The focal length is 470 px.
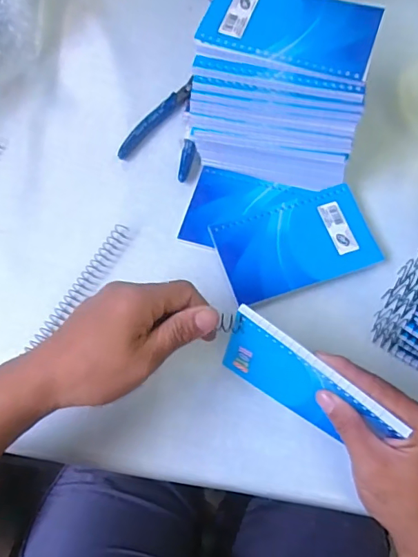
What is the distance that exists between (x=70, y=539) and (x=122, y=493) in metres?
0.064

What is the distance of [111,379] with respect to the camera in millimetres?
274

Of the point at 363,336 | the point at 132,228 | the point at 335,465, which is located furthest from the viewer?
the point at 132,228

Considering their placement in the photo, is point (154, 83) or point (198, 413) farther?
point (154, 83)

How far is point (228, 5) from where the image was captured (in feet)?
1.268

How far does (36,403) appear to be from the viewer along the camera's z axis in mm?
266

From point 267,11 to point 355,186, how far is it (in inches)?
6.42

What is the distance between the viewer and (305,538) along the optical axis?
17.12 inches

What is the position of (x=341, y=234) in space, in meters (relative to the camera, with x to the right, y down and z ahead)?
(0.114, -0.038, 0.403)

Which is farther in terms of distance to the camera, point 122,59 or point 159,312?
point 122,59

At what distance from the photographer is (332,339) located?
37.6 centimetres

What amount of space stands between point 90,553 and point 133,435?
17.7cm

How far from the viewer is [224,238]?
1.333 ft

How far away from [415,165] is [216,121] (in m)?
0.193

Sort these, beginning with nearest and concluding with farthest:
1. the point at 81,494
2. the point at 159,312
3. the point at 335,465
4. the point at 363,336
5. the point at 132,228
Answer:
the point at 159,312
the point at 335,465
the point at 363,336
the point at 132,228
the point at 81,494

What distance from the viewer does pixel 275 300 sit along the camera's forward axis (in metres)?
0.389

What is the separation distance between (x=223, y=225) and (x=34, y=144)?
8.17 inches

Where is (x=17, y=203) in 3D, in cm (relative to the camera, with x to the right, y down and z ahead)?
(-17.7, -6.8, 44.2)

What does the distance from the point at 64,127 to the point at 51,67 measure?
0.251ft

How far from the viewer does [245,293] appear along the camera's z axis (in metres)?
0.384

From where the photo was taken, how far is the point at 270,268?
0.393 meters

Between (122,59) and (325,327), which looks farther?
(122,59)

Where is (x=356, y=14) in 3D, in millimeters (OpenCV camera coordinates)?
(116, -206, 379)
